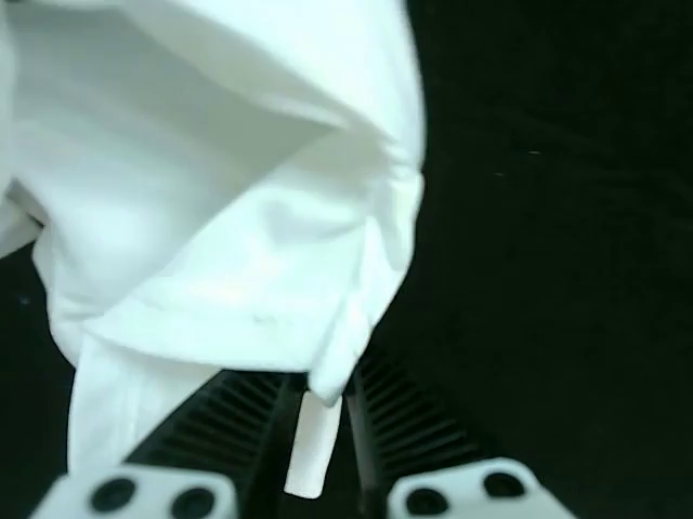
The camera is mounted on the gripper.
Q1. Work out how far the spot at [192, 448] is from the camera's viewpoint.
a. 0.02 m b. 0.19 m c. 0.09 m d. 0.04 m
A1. c.

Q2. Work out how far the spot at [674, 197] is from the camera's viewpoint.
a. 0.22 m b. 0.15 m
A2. b.

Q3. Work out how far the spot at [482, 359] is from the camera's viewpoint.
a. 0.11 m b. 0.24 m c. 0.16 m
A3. c.

